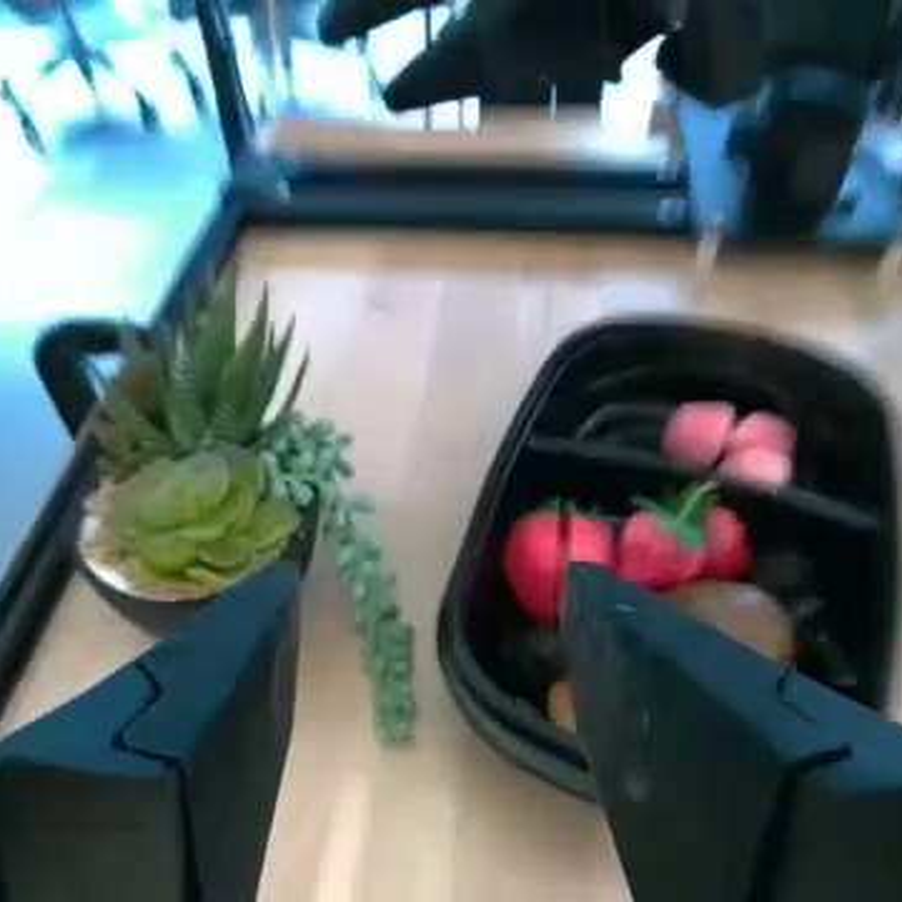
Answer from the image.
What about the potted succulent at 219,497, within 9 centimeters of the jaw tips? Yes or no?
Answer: No
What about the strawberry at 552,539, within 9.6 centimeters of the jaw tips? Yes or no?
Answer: No
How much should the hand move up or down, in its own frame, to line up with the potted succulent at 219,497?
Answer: 6.2 centimeters down
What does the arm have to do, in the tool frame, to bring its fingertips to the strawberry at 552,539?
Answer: 6.4 centimeters right / 8.4 centimeters down / 19.4 centimeters forward
